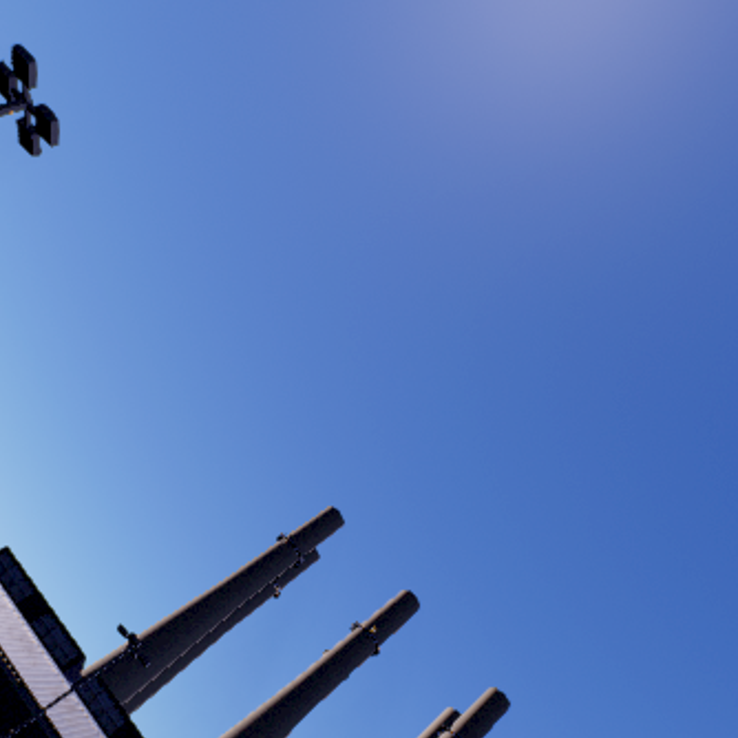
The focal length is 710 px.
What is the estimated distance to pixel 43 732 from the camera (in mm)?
40455

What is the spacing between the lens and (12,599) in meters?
47.5

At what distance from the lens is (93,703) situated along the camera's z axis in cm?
4533

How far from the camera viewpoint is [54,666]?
4366cm
